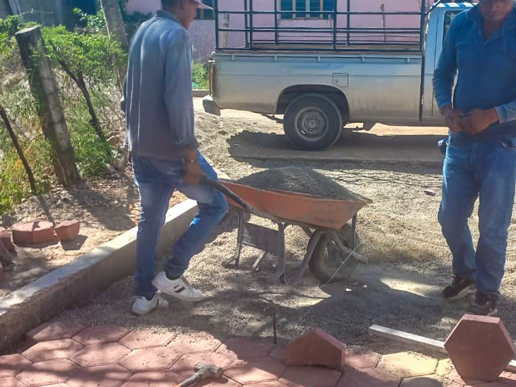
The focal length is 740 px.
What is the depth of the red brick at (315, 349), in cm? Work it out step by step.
Edges: (287, 345), (345, 350)
True span ≈ 29.5 cm
Apparent span = sqrt((345 - 287)^2 + (350 - 345)^2) = 58 px
Depth = focal length * true span / apparent span = 740 * 29.5 / 58 = 376.4 cm
